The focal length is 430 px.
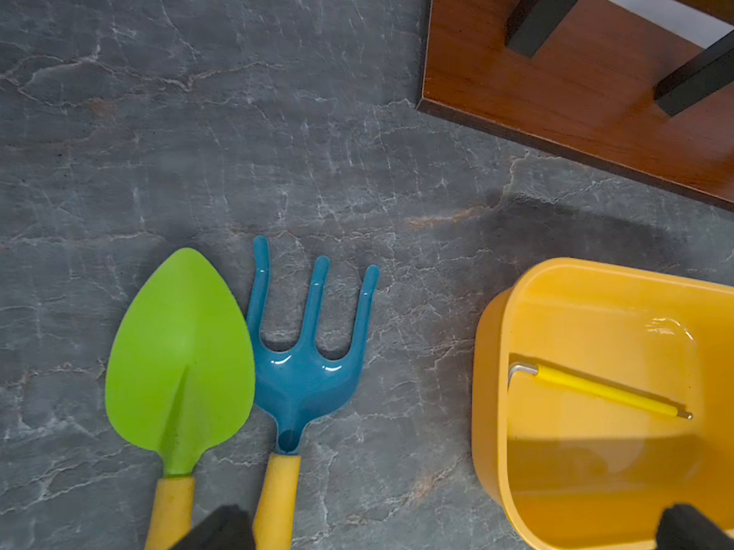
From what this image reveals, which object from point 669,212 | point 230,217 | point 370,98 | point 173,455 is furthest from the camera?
point 669,212

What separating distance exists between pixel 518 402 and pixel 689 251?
0.747 ft

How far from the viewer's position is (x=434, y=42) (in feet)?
1.02

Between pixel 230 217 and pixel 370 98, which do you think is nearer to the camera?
pixel 230 217

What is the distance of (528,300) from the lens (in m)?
0.30

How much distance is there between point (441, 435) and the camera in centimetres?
28.1

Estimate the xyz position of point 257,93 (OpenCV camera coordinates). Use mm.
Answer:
(-67, -109, 297)

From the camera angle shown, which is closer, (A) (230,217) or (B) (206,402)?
(B) (206,402)

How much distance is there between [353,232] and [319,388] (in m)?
0.10

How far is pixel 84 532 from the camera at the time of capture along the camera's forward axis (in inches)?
9.49

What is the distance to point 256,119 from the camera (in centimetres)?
29.3

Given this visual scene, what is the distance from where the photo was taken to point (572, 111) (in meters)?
0.33

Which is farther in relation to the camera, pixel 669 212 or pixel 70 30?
pixel 669 212

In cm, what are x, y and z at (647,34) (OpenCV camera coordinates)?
(26.3, -21.2, 36.3)

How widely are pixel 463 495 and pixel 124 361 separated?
21.3 cm

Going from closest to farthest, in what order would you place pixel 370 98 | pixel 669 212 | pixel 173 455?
pixel 173 455
pixel 370 98
pixel 669 212

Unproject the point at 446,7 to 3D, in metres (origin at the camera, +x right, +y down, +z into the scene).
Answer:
(0.062, -0.188, 0.319)

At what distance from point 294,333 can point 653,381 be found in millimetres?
285

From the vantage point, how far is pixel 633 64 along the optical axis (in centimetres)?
35.2

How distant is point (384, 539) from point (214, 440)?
116 millimetres

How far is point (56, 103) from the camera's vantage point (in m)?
0.27

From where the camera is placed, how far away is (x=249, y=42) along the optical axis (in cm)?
30.1

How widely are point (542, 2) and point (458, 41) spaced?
0.06 meters
